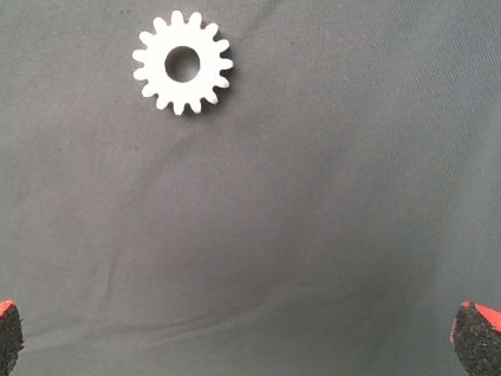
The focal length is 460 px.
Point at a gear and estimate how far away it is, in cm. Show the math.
Pixel: (175, 36)
Edge pixels: (179, 12), (185, 105)
Apparent span = sqrt((185 - 179)^2 + (105 - 12)^2) = 93 px
Physical span ≈ 3.7 cm
Distance = focal length * physical span / apparent span = 460 * 3.7 / 93 = 18.3 cm
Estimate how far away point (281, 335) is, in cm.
24.7
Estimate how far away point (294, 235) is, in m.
0.232
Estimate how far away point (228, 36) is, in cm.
20.7
